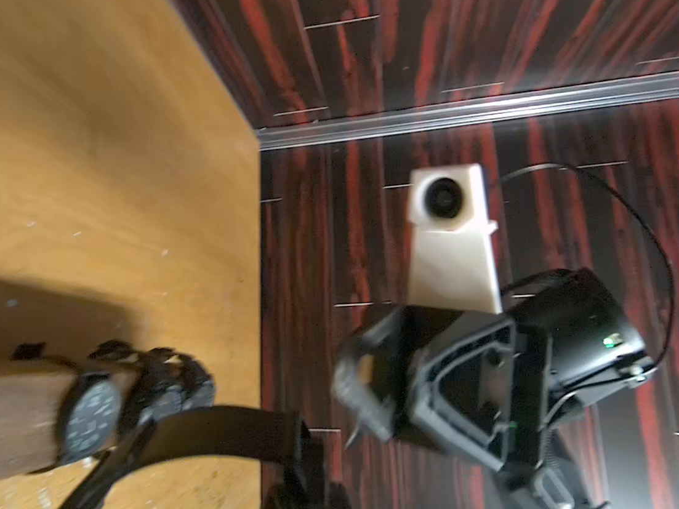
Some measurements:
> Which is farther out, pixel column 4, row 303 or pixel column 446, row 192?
Pixel column 4, row 303.
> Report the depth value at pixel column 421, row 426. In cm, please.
Approx. 18.1 centimeters.
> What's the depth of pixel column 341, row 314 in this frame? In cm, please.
Approx. 83.2 centimeters.
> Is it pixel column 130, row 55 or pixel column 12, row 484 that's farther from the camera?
Pixel column 130, row 55.
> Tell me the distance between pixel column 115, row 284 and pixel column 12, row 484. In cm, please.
Approx. 17.1 centimeters.
